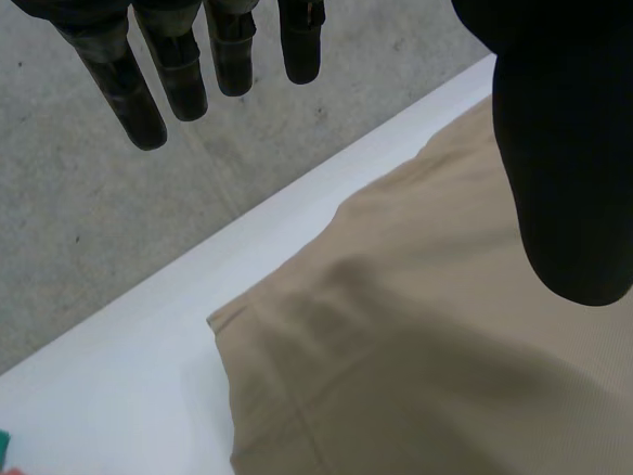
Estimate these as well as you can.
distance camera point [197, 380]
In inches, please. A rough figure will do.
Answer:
12 in
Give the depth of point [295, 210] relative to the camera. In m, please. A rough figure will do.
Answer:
0.55 m
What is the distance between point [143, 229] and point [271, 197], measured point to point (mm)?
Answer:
198 mm
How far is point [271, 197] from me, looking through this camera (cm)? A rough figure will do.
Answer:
68 cm
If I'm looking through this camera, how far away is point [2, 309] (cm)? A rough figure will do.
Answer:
55 cm
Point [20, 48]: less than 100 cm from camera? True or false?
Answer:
true
